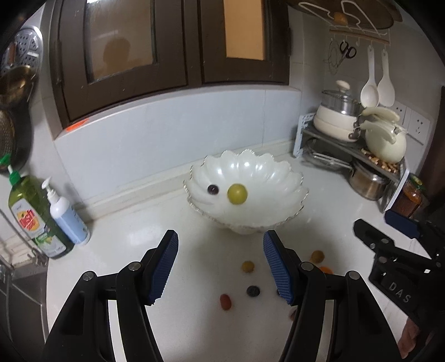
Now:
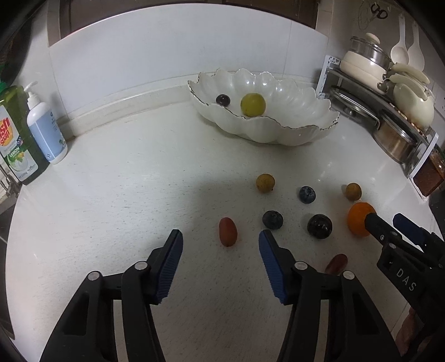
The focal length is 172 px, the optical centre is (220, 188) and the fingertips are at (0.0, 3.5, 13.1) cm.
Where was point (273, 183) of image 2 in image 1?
[253, 267]
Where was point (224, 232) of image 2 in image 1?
[223, 303]
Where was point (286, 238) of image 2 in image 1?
[262, 300]
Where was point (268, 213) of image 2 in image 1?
[250, 288]
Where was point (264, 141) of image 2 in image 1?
[247, 234]
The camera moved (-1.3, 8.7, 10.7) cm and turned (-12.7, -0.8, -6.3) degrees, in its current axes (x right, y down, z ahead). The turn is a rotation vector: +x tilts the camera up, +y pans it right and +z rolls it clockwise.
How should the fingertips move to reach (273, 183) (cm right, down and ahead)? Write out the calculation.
Same point in image 1: (253, 267)
Lens distortion: too large to triangulate
Estimated depth ~ 19.6 cm
Right of the camera ~ 6.3 cm
Down from the camera ~ -0.6 cm
From the fingertips = (right, down, depth) - fingertips = (6.3, -0.6, 19.6) - (0.0, 3.5, 13.1) = (6.3, -4.1, 6.5) cm
Is that point where the fingertips would close? no
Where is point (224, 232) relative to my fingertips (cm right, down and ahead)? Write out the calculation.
Same point in image 1: (223, 303)
Lens distortion: too large to triangulate
Estimated depth ~ 15.9 cm
Right of the camera = (x - centre x) * depth / focal length = (224 - 220) * 15.9 / 172 = 0.4 cm
Down from the camera = (y - centre y) * depth / focal length = (232 - 188) * 15.9 / 172 = 4.1 cm
From the fingertips = (right, down, depth) - fingertips = (0.4, 4.1, 15.9) - (0.0, 3.5, 13.1) = (0.4, 0.6, 2.8) cm
Is that point where the fingertips would close? no
